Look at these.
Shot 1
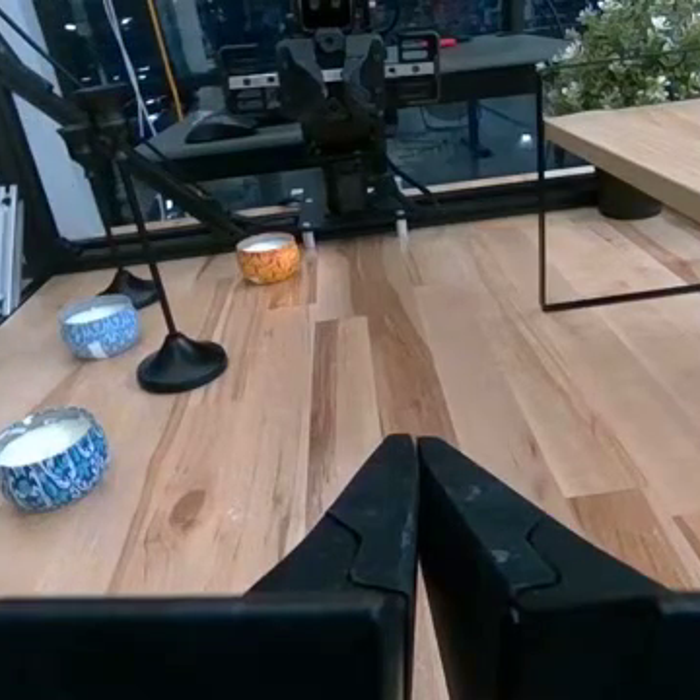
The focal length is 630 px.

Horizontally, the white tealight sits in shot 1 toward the left.
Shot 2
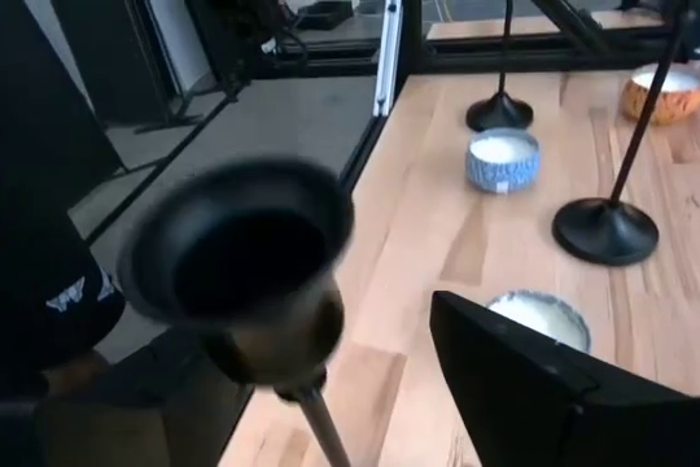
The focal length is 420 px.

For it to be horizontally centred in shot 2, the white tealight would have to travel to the left.
